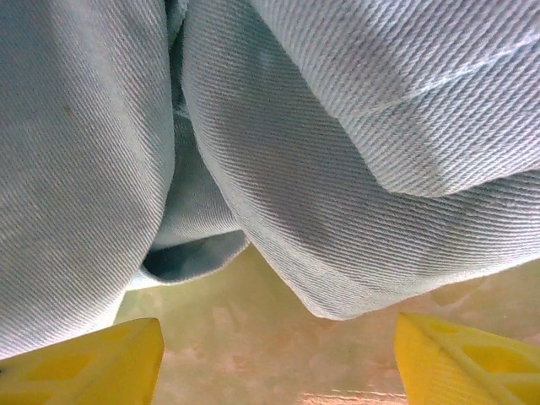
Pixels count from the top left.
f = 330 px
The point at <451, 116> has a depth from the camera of 63 mm.
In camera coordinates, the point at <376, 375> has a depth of 145 mm.
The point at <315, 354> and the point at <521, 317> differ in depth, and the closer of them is the point at <521, 317>.
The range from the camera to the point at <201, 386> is 199 mm.
